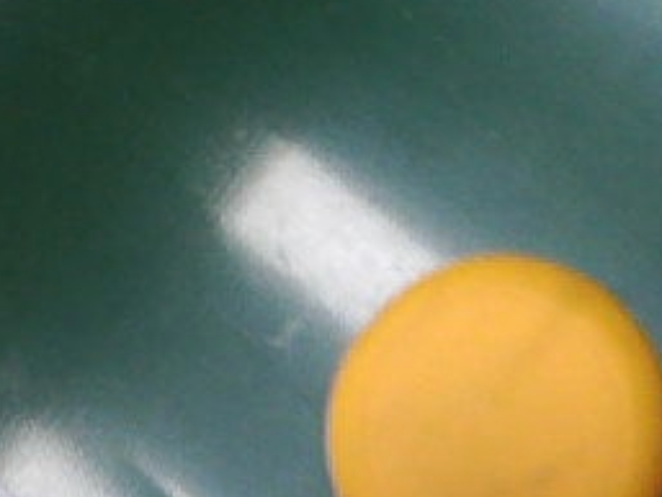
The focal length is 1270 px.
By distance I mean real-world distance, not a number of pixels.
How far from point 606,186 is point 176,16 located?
8.4 cm

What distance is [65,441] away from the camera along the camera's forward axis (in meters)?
0.22

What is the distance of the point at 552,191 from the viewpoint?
8.27 inches

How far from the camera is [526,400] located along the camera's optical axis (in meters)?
0.12

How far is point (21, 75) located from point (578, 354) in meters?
0.15

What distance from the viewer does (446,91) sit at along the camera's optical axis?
22.0cm

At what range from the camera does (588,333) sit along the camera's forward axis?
125 mm

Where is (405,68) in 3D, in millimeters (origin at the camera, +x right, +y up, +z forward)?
(13, 31, 223)

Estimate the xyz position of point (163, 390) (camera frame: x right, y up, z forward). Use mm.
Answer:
(-28, -24, 222)

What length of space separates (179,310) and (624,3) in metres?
0.09

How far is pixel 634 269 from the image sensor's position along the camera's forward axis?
0.20 meters

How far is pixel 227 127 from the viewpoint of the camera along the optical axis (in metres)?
0.23

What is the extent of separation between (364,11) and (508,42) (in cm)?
2.7

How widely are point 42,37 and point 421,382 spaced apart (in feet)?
0.47

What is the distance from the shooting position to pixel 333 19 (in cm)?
22.9

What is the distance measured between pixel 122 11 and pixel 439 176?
6.8cm

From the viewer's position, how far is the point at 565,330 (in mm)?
125

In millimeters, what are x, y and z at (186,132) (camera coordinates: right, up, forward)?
(-25, 20, 232)
